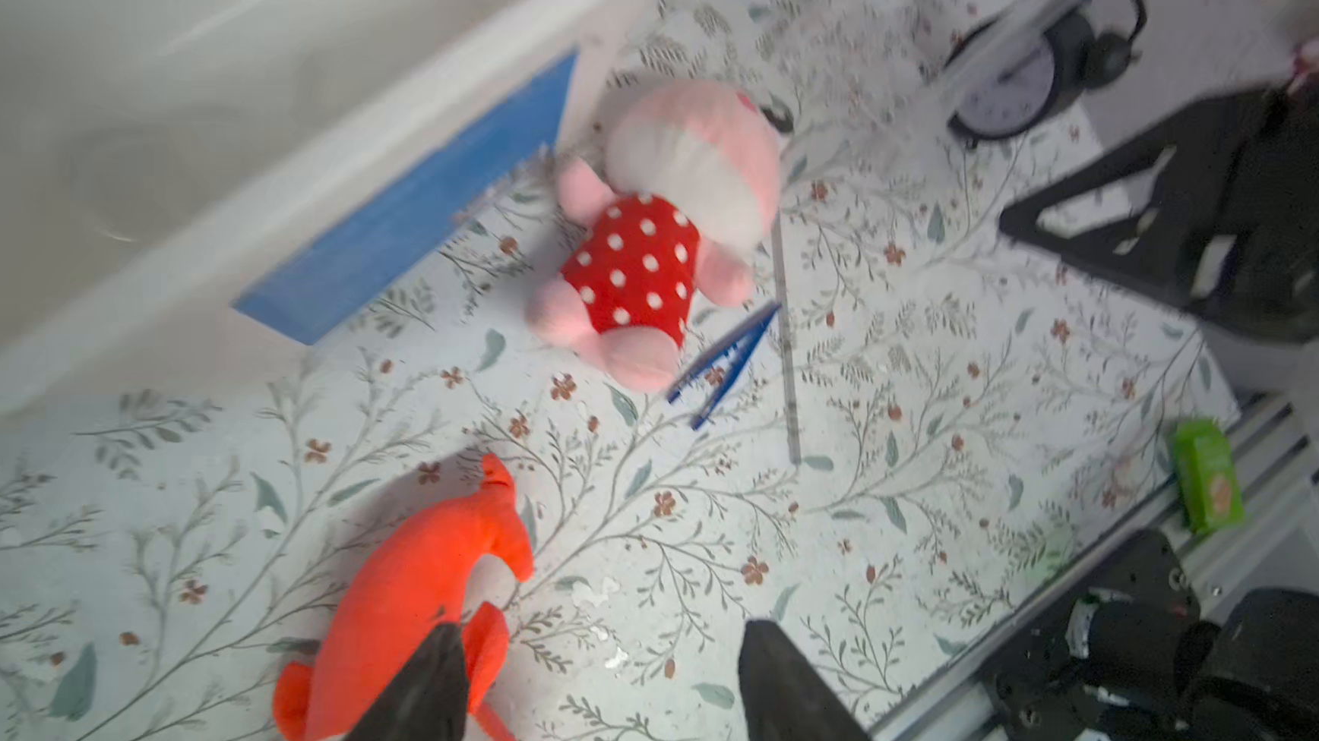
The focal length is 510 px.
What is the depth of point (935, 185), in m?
0.42
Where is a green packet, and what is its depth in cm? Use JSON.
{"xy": [1197, 445], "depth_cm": 41.2}
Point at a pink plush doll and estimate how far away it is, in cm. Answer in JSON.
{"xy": [681, 214], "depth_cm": 29.1}
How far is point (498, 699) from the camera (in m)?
0.29
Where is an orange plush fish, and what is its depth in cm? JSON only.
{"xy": [407, 590], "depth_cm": 24.6}
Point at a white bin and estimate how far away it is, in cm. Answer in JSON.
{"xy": [194, 74], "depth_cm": 31.2}
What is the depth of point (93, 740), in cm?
25.2
